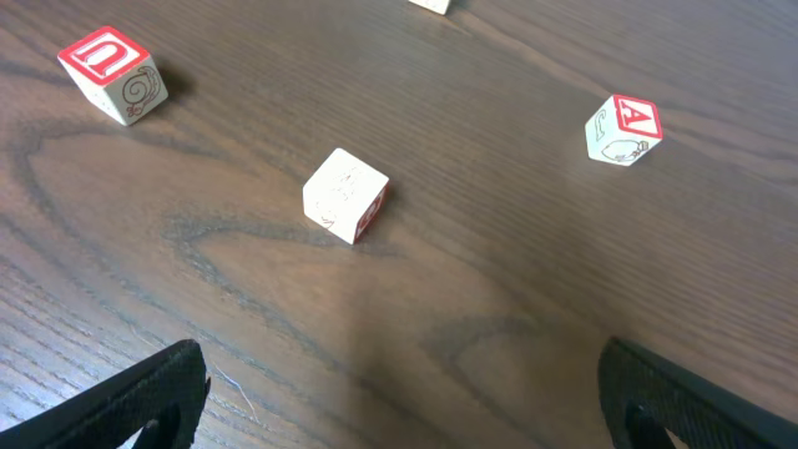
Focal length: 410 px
Question: Which side of the fingers is the pale cube @ (625, 129) on, and how far over? Use cm. Use a full sentence.
Answer: The lateral offset of the pale cube @ (625, 129) from the gripper fingertips is 13.6 cm to the right.

Question: Which side of the fingers is the white cube @ (106, 61) on, and how far over? Use cm. Use a full sentence.
Answer: The lateral offset of the white cube @ (106, 61) from the gripper fingertips is 14.1 cm to the left.

Question: In the eye-in-hand camera, how far vertically is the white cube @ (106, 61) from the gripper's approach line? Use cm. Use a full sentence.
Answer: Measured in the wrist cam image, the white cube @ (106, 61)'s vertical distance from the end effector's aim line is 6.2 cm up.

Question: Gripper vs the pale cube @ (625, 129) in the camera picture: move up or move down to point straight at it? Use a full sentence.
Answer: Going by the hand-eye camera, the hand must shift toward the pale cube @ (625, 129) up.

Question: How far to go forward till I'm level with the pale cube @ (625, 129)? Use cm. Use a full sentence.
Answer: In the gripper's forward direction, the gap from the tips to the pale cube @ (625, 129) measures 17.0 cm.

Question: Would the gripper still be short of the white cube @ (106, 61) after advancing 8 cm in the direction it points?
Answer: Yes

